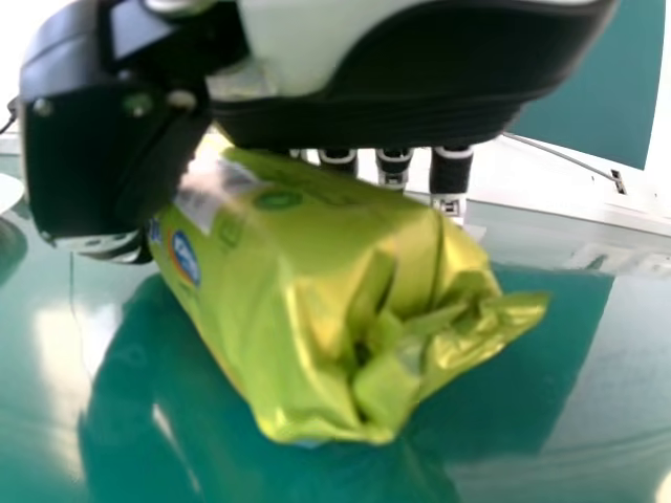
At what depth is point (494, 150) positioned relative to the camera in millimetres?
494

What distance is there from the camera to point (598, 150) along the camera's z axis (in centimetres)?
56.9

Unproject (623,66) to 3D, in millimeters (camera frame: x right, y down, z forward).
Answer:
(440, -308, 525)

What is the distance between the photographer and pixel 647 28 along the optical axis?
50.3cm

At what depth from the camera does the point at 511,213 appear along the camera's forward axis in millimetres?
464

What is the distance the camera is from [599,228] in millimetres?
479

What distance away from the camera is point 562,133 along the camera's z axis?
0.553m

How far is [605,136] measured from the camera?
0.563 m

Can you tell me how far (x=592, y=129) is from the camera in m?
0.557

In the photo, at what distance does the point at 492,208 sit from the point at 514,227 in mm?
63

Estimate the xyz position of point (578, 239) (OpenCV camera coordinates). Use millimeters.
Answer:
(258, -14, 422)

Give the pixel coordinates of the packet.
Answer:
(315, 283)
